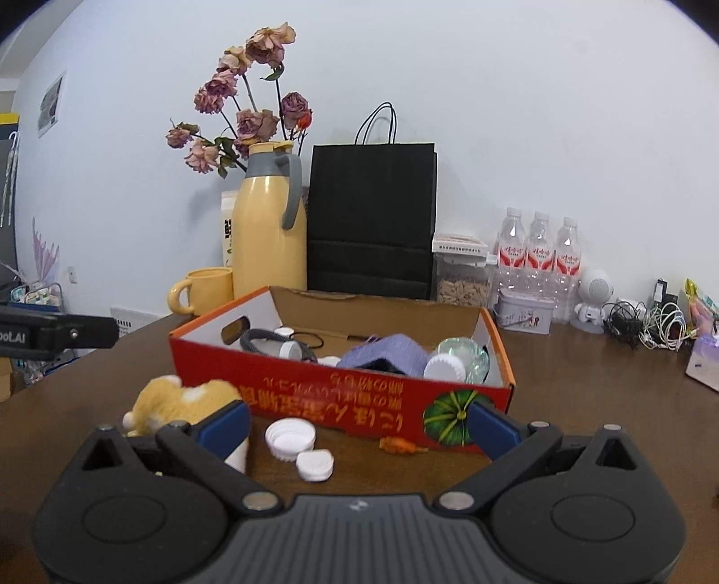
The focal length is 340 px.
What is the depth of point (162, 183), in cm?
86.2
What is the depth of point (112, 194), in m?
0.938
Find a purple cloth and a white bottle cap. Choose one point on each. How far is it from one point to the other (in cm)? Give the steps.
Purple cloth: at (395, 353), depth ≈ 33.7 cm
White bottle cap: at (443, 368), depth ≈ 31.4 cm
Gap across the image ≈ 4.6 cm
Depth gap = 33.7 − 31.4 = 2.3 cm
Straight-line distance = √(gap across the image² + depth gap²) = √(4.6² + 2.3²) = 5.1 cm
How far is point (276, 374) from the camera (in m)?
0.280
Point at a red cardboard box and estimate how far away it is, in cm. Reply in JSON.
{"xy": [370, 404], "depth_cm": 26.8}
